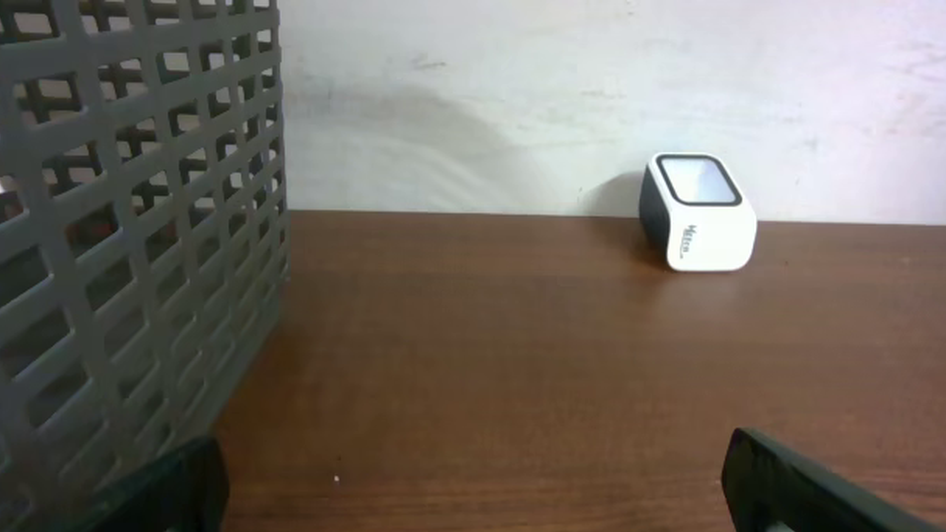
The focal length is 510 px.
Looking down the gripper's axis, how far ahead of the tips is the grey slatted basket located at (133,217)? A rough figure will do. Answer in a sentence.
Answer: Projected onto the approach axis, the distance from the fingertips to the grey slatted basket comes to 5 in.
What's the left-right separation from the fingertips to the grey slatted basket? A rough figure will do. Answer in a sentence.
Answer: Lining my fingers up with the grey slatted basket takes a sideways move of 5 in left.
